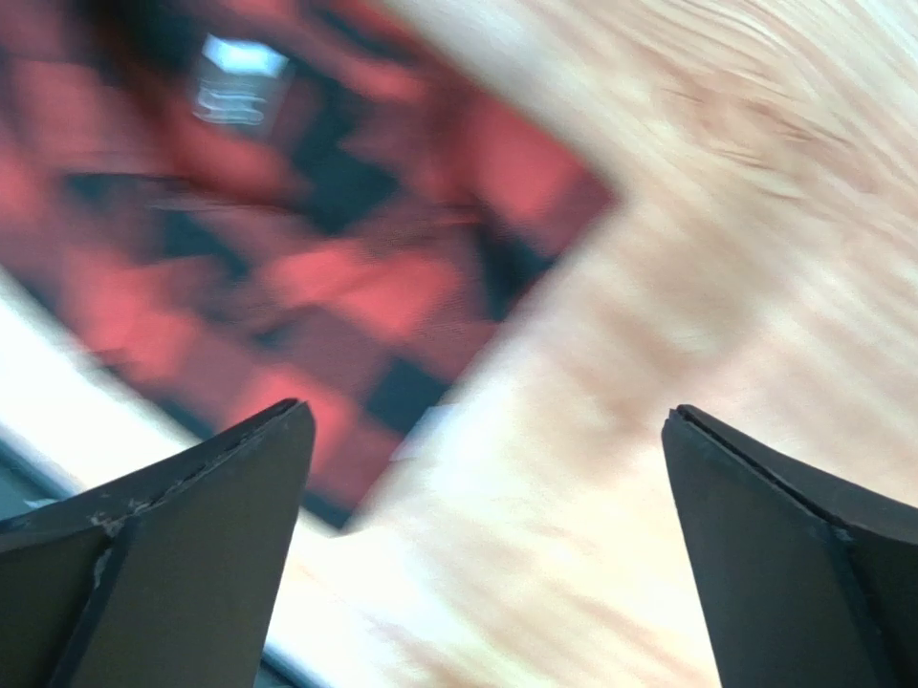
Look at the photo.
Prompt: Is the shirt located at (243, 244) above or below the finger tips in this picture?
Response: Above

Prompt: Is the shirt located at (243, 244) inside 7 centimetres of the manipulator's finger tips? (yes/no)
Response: No

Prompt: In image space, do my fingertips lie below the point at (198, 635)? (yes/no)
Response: No

